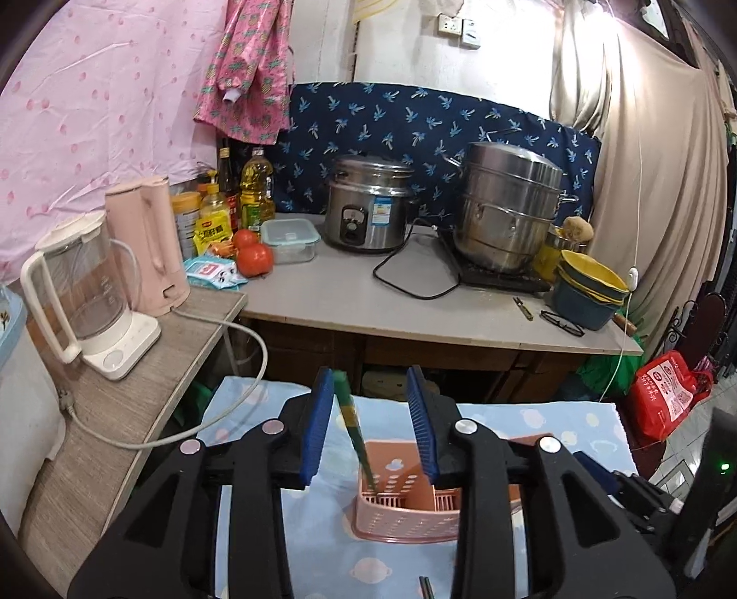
Measured from the camera, the surface at <186, 362> is 35 cm away.
From the look of it, the surface at <163, 307> is 42 cm from the camera.
The camera sees the surface at <346, 158> at a depth of 69 cm.
From the look of it, the surface at <249, 206> is 76 cm from the camera.
Looking through the camera, the surface at <495, 182> is about 59 cm away.
Of the surface at <269, 93> and the surface at <558, 169>, the more distant from the viewpoint is the surface at <269, 93>.
